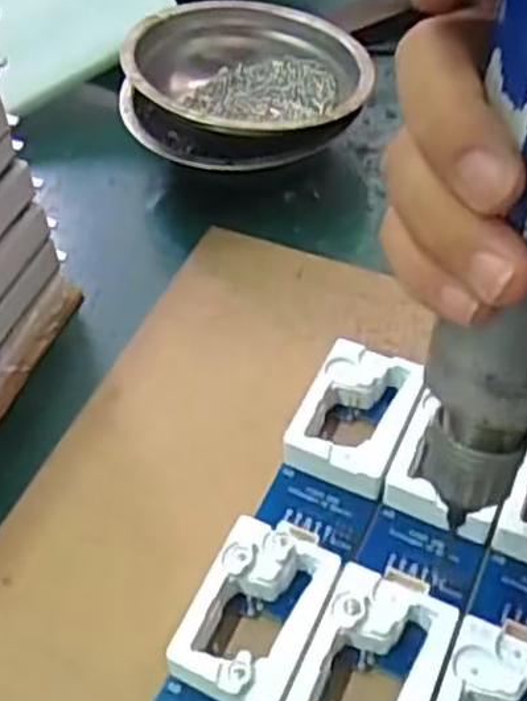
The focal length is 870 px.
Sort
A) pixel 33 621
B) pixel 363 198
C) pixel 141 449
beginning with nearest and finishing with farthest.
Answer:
pixel 33 621 < pixel 141 449 < pixel 363 198

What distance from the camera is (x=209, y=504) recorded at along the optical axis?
1.139ft

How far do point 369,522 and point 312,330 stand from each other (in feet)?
0.324

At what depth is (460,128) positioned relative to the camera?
0.188 m

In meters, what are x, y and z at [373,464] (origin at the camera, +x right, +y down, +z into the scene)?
(0.041, 0.042, 0.334)

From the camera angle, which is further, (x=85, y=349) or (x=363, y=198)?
(x=363, y=198)

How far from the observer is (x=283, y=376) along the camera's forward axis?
1.266ft

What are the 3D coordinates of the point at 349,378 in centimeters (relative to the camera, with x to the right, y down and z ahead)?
(3.5, 1.1, 36.4)

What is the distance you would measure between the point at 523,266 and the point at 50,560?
0.221m

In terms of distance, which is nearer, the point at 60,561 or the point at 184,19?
the point at 60,561

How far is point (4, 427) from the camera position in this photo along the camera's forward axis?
37.8 cm

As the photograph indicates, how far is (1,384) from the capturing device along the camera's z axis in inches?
14.96

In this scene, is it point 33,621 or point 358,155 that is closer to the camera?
point 33,621

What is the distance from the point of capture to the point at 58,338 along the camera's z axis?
16.04 inches

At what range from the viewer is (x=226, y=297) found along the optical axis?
412 millimetres

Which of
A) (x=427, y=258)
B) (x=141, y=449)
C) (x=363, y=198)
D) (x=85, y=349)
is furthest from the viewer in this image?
(x=363, y=198)

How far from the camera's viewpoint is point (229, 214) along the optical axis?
448 millimetres

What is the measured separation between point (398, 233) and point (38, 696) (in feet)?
0.664

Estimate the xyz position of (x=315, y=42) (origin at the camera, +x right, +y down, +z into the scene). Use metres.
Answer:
(0.029, -0.171, 0.473)

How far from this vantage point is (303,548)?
315 mm

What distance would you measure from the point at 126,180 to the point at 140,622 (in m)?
0.242

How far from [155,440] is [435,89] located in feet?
0.700
